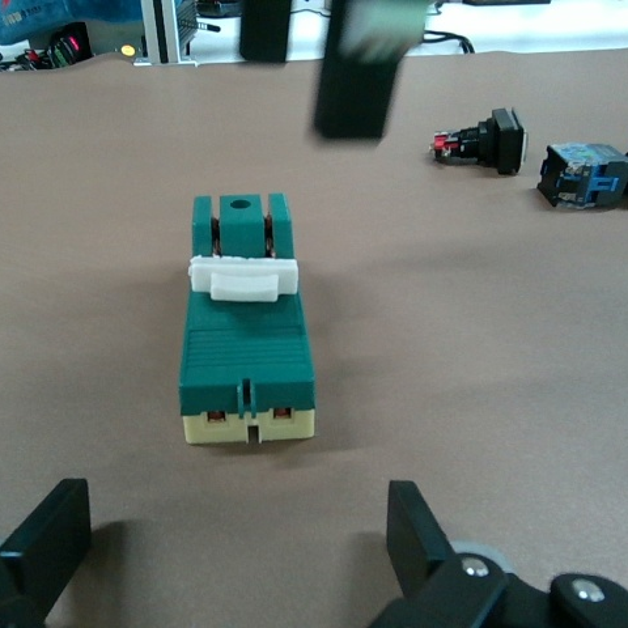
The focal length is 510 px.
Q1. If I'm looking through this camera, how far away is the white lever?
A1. 177 mm

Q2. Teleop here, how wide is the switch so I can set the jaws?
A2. 42 mm

